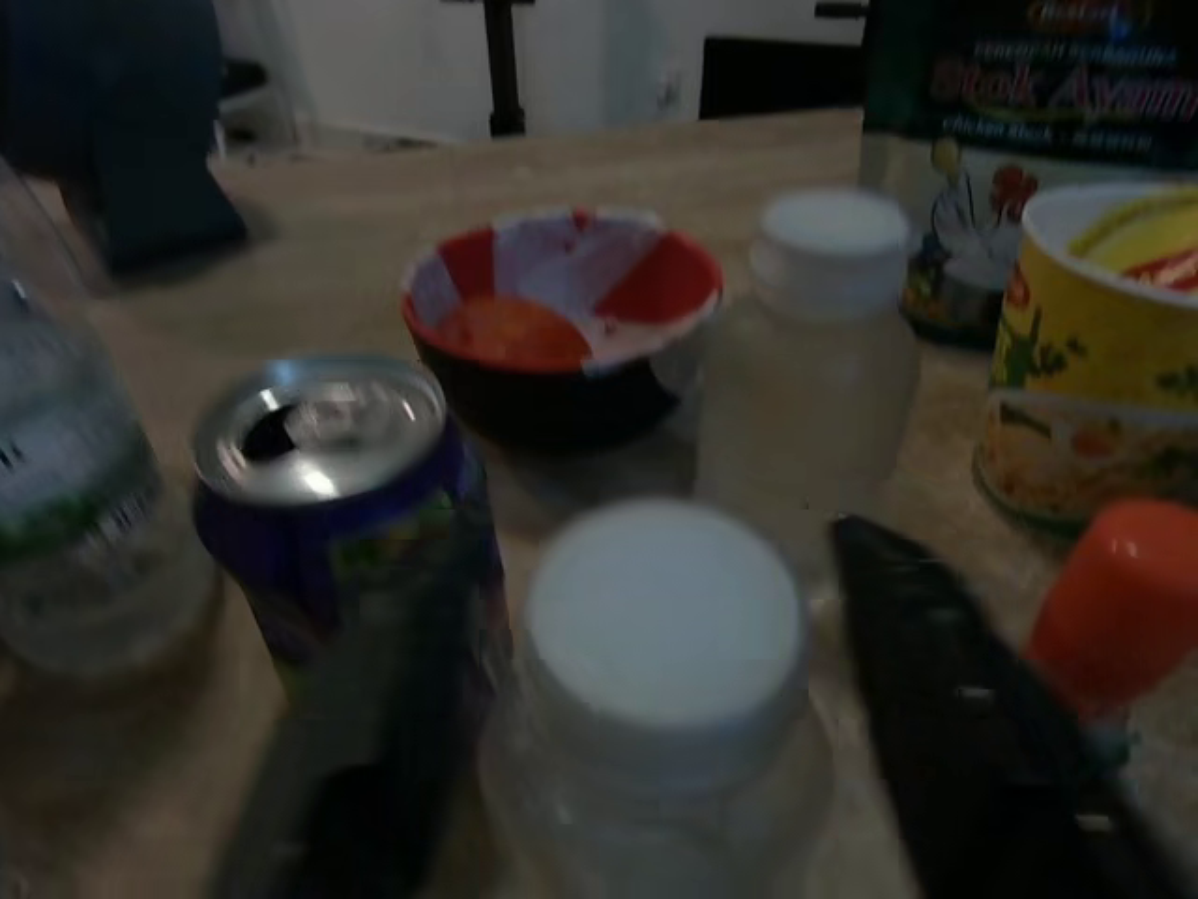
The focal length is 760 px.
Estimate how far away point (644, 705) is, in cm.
9.0
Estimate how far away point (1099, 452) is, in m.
0.241
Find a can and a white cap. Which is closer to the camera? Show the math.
Can: pixel (339, 469), depth ≈ 15.1 cm
White cap: pixel (830, 253), depth ≈ 18.0 cm
Depths: 15.1 < 18.0
Closer: can
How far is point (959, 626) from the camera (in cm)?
8.2
